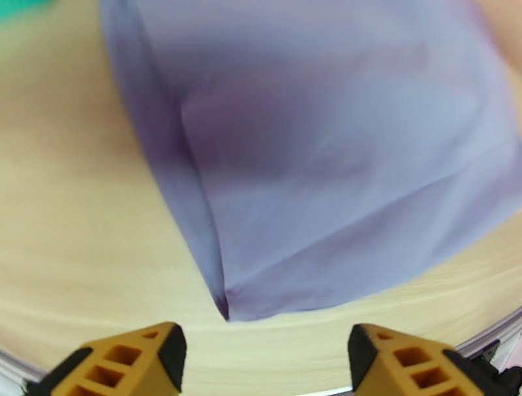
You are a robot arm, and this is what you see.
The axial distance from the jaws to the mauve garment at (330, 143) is 12.6 centimeters.
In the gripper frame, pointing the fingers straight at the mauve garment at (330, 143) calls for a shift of 4.5 centimeters to the right and 3.6 centimeters up.
